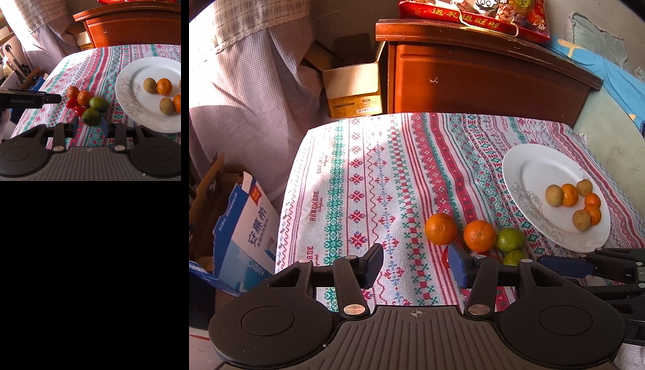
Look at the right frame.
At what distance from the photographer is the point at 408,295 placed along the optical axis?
0.17 m

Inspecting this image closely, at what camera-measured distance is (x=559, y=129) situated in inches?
15.50

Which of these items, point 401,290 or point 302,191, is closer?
point 401,290

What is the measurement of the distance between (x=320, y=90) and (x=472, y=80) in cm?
33.0

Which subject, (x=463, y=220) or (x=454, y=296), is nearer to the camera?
(x=454, y=296)

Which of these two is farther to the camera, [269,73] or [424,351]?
[269,73]

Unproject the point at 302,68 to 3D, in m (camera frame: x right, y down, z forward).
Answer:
(-0.237, -0.264, 0.331)

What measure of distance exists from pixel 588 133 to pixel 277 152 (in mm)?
736

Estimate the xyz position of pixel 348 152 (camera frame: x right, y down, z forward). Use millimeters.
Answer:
(-98, -61, 285)

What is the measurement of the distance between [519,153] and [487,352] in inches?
12.53

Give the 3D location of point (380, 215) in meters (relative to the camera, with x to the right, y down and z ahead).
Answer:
(-0.040, 0.020, 0.226)

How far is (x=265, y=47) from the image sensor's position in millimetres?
237

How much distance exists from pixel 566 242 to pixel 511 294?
3.87 inches

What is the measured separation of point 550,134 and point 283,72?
1.851 feet

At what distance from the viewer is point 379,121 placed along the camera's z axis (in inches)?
12.51

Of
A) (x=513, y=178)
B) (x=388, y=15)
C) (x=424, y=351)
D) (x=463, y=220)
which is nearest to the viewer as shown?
(x=424, y=351)

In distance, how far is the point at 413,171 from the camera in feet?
0.90

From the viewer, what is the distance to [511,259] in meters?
0.18

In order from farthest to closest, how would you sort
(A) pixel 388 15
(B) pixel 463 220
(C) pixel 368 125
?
(A) pixel 388 15, (C) pixel 368 125, (B) pixel 463 220

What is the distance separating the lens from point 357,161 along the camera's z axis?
0.28 metres

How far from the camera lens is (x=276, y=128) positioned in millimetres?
358

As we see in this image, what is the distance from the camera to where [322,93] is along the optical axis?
428 millimetres

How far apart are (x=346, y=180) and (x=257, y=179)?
0.33m
